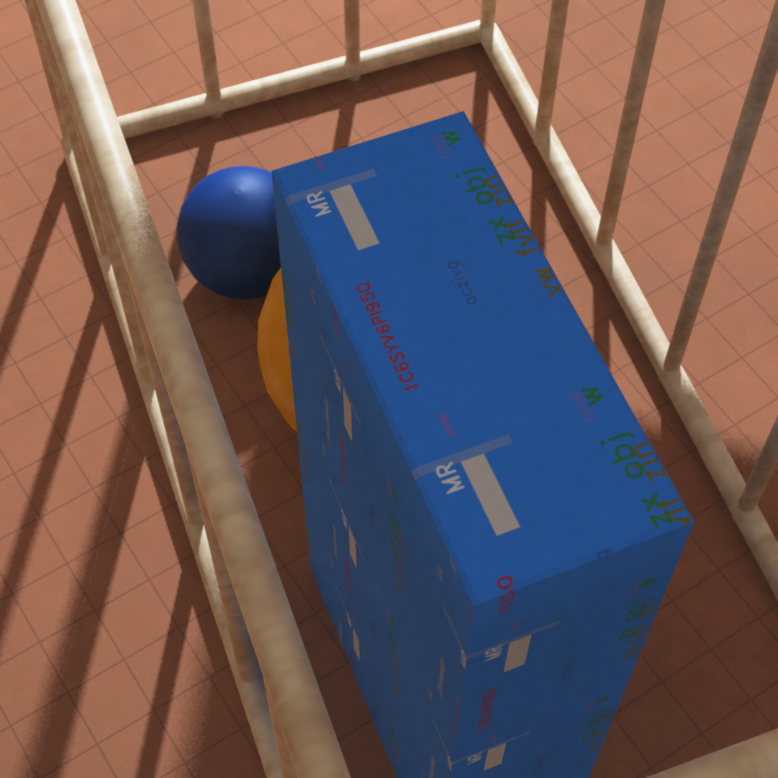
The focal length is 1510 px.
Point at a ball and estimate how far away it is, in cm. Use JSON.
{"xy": [231, 233], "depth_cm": 43.2}
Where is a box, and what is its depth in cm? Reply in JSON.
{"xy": [464, 463], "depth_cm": 23.7}
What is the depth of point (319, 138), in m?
0.496
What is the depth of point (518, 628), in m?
0.242
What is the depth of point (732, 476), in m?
0.423
